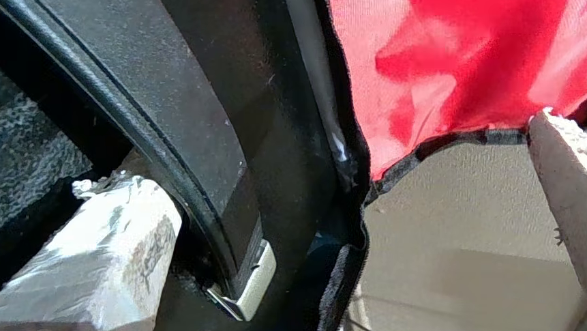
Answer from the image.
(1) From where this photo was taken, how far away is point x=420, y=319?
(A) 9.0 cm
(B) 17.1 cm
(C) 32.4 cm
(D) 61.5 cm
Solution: (D) 61.5 cm
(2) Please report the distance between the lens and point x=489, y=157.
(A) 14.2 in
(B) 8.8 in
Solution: (A) 14.2 in
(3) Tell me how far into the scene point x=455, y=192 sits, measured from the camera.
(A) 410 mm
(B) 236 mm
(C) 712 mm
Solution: (A) 410 mm
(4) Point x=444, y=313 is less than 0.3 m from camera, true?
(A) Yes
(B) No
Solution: (B) No
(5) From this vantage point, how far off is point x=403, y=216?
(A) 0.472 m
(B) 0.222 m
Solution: (A) 0.472 m
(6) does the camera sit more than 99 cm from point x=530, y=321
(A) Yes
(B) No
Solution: (B) No
